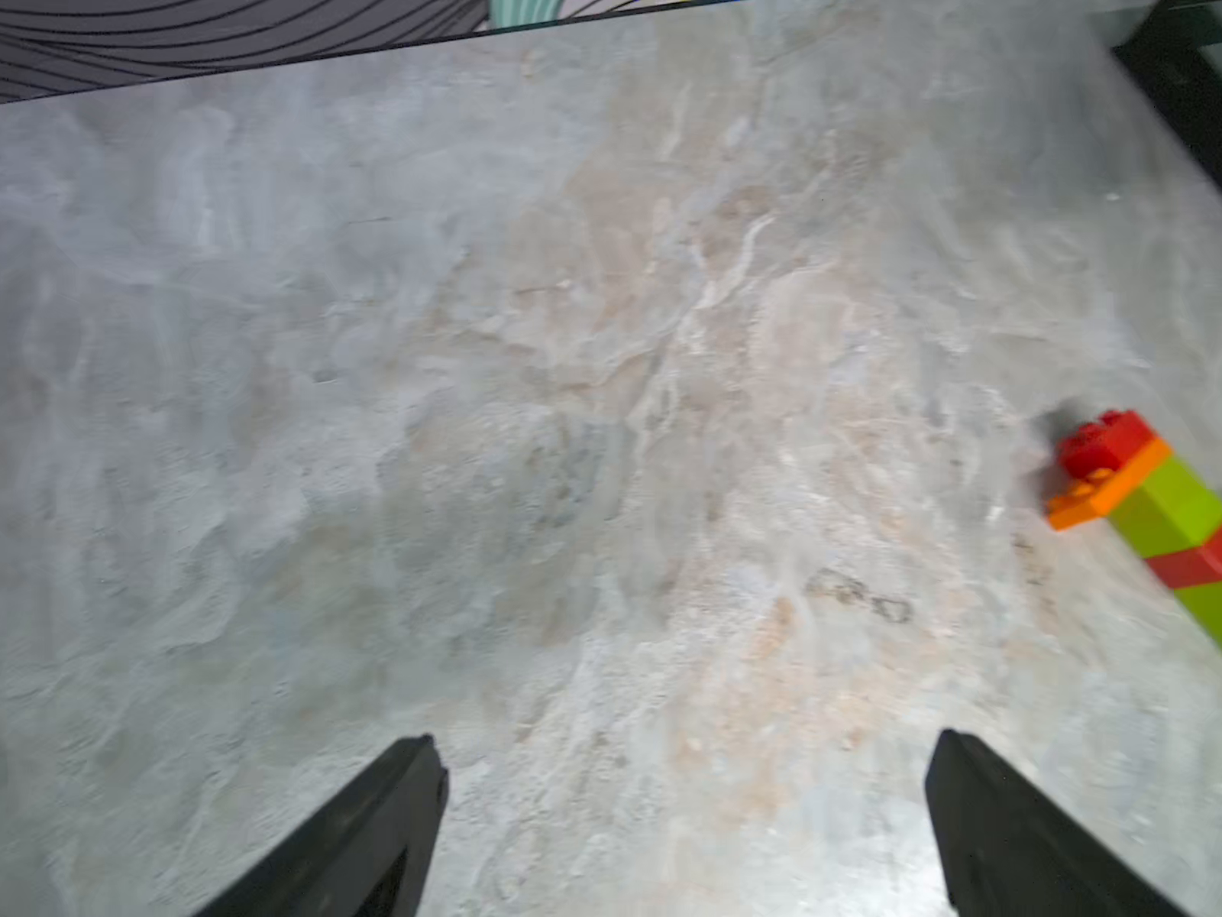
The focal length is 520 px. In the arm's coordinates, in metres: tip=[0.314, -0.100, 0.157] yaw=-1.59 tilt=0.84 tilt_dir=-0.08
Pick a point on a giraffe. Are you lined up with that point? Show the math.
Giraffe: at (1212, 549)
Where the gripper would land if it went straight down: (658, 711)
Gap right in the image ≈ 0.282 m
Gap up in the image ≈ 0.071 m
Image right, in the arm's axes = (cos(yaw), sin(yaw)) = (cos(-1.59), sin(-1.59)) = (-0.019, -1.000)
Image up, in the arm's axes = (-sin(yaw), cos(yaw)) = (1.000, -0.019)
Move = gap right · image right + gap up · image up = 0.282 · (-0.019, -1.000) + 0.071 · (1.000, -0.019) = (0.066, -0.283) m
Goal = tip + move = (0.314, -0.100) + (0.066, -0.283) = (0.380, -0.383) m
Distance to move = √(0.066² + (-0.283)²) = 0.291 m
Lined up (within 0.02 m)? 0.291 ≥ 0.02, so no
